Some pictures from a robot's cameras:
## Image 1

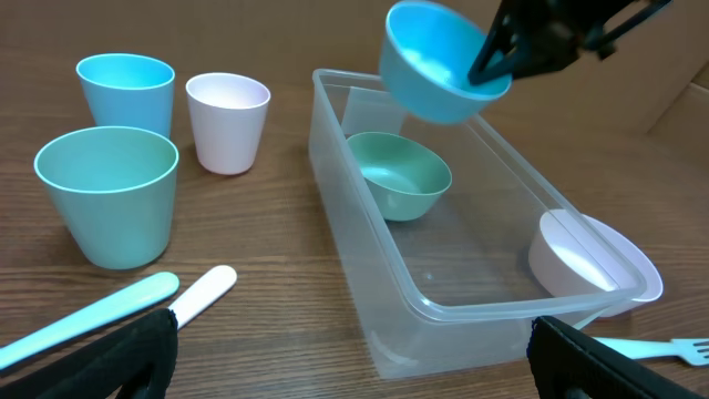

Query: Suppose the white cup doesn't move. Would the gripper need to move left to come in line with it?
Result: Yes.
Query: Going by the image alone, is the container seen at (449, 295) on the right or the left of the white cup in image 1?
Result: Right.
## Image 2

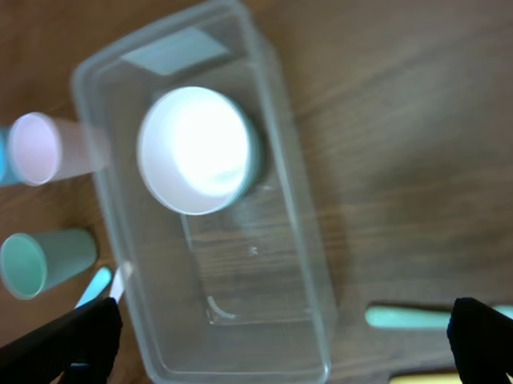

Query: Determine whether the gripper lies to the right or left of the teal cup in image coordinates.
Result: Right.
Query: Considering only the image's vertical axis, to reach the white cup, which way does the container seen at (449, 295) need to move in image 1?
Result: Up.
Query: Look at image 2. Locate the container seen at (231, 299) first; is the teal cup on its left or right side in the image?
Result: Left.
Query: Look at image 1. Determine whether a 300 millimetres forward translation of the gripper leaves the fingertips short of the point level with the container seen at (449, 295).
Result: No.
